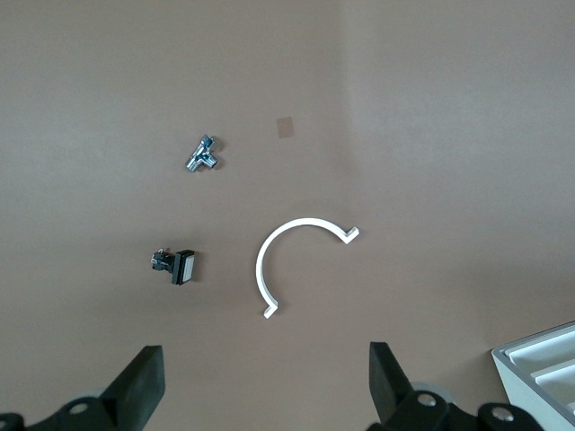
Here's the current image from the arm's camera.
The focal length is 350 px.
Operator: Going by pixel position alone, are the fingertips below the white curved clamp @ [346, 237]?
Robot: yes
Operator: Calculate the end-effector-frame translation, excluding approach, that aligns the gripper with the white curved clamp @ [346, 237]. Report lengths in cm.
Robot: 9.5 right, 0.2 up
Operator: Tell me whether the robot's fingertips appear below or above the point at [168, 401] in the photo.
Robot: above
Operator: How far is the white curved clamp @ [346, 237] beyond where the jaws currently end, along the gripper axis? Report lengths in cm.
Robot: 36.8
